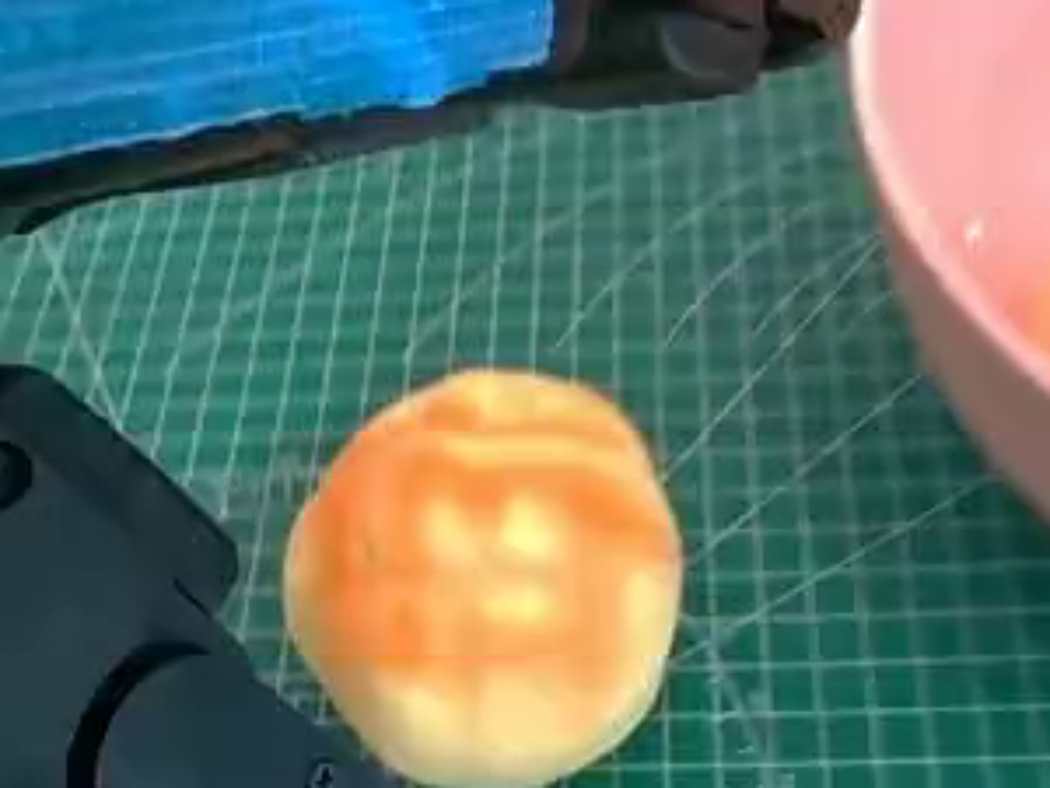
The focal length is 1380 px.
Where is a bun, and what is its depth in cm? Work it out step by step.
Pixel: (488, 576)
Edges: (285, 581), (680, 581)
Apparent size = 680 - 285 = 395 px
Physical size: about 7.2 cm
Distance = focal length * physical size / apparent size = 1380 * 7.2 / 395 = 25.2 cm
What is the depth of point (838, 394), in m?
0.300
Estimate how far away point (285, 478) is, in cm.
30.5
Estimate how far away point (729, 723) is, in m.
0.259
